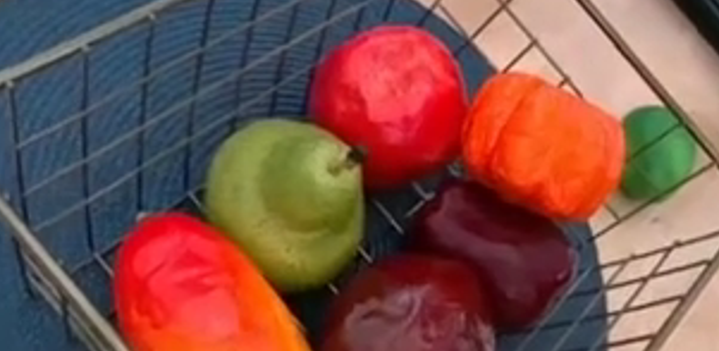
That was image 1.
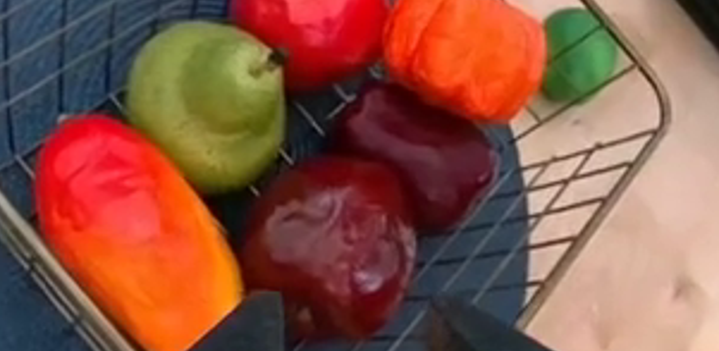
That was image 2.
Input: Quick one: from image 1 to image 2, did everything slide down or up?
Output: up
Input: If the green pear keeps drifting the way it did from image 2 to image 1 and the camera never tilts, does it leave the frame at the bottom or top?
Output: bottom
